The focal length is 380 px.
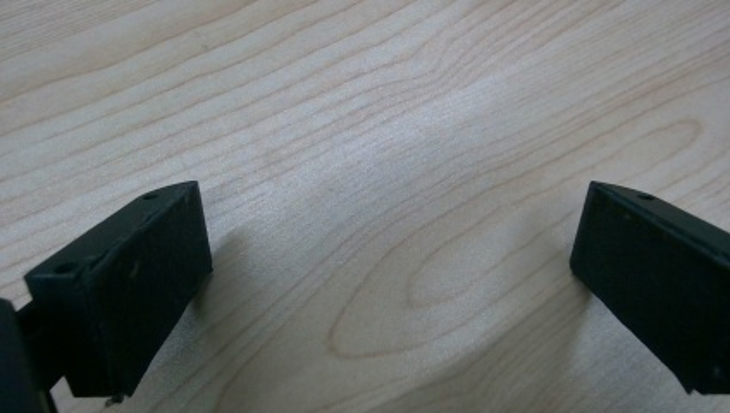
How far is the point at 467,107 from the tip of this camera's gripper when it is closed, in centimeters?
3.9

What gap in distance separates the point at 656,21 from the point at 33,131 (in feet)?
0.670

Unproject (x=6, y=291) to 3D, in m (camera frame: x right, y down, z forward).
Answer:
(-0.090, 0.021, 0.093)

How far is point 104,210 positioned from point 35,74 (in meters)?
0.056

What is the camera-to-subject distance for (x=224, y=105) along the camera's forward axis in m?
0.114

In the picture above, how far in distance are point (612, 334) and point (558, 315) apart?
0.013 metres

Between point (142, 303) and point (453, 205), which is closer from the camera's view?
point (142, 303)

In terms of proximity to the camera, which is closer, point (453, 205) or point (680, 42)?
point (453, 205)

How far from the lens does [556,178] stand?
0.106 meters

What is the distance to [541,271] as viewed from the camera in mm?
96

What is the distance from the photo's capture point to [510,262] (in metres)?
0.097

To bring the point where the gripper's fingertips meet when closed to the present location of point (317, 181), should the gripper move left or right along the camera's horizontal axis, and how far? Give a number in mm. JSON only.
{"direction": "left", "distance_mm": 23}

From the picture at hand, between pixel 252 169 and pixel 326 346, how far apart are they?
0.172ft

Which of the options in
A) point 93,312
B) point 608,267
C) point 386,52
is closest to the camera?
point 93,312

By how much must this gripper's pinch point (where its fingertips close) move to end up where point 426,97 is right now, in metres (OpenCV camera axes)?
(0.009, -0.036, 0.004)

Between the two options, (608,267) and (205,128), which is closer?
(608,267)

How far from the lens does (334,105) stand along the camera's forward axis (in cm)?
11.4

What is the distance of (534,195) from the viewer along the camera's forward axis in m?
0.104

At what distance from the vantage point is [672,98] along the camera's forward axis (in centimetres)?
11.7

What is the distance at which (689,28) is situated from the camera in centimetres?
12.8

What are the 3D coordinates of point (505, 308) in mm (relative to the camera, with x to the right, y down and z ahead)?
(35, 26, 94)

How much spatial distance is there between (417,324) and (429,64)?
0.081 meters

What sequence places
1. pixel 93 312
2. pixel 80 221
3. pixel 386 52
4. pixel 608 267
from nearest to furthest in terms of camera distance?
pixel 93 312 < pixel 608 267 < pixel 80 221 < pixel 386 52

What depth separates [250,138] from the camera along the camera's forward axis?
11.0cm

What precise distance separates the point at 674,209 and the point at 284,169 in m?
0.090

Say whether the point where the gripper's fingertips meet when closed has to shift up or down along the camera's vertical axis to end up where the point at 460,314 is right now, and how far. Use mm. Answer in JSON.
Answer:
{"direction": "down", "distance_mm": 25}

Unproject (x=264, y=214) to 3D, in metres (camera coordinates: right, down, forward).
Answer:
(-0.027, 0.002, 0.102)
